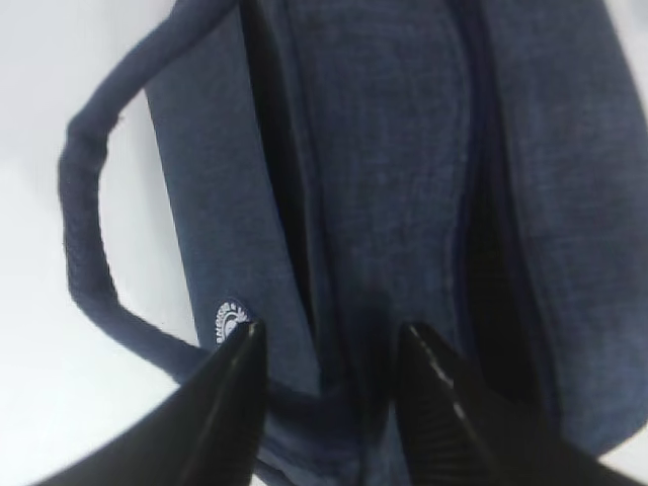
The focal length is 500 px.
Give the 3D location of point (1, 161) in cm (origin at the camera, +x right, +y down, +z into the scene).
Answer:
(-14.5, -3.0, 22.3)

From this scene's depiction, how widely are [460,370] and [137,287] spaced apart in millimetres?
186

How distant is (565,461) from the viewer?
6.6cm

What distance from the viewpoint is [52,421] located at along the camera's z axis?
223mm

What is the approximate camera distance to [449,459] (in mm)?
80

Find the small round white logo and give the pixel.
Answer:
(231, 322)

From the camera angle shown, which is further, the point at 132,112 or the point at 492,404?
the point at 132,112

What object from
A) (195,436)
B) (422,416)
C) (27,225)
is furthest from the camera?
(27,225)

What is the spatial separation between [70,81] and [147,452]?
0.217 m

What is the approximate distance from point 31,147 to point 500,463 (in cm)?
23.5

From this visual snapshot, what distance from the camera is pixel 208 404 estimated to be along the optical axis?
0.262ft

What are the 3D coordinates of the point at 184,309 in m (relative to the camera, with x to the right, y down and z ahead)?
(-0.070, 0.040, 0.246)

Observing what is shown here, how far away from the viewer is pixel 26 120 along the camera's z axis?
0.228m

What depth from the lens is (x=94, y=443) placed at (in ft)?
0.749

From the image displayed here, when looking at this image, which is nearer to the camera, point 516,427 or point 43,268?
point 516,427

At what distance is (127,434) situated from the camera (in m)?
0.072

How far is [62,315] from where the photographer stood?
0.227 metres

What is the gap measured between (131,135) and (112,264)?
0.063 metres
